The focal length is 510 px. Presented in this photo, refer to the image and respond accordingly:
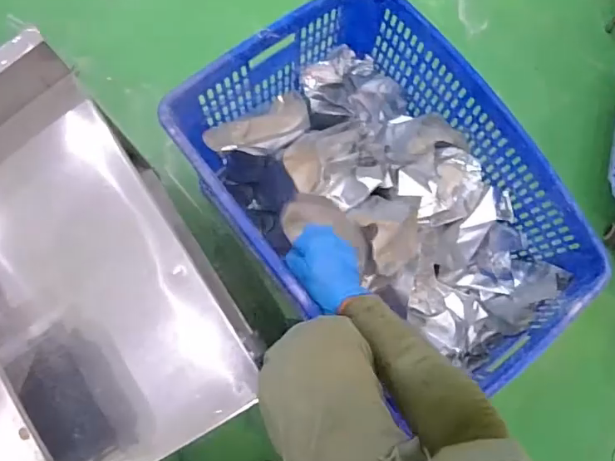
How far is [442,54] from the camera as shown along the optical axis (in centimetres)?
74.2

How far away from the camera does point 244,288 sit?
102.9 cm

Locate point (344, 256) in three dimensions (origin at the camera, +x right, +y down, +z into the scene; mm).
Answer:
(50, 35, 688)

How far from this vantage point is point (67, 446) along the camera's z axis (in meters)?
0.492

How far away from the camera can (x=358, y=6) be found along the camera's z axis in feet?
2.577

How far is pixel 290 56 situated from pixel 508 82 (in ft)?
2.066

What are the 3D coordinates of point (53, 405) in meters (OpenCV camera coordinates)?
(-0.288, 0.196, 0.507)

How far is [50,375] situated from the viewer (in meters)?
0.521

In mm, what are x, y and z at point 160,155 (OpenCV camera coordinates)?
(-305, -164, 1047)

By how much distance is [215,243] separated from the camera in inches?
40.44

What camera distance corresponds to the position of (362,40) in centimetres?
88.3

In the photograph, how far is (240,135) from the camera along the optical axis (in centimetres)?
89.0

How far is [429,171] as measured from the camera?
0.831 meters
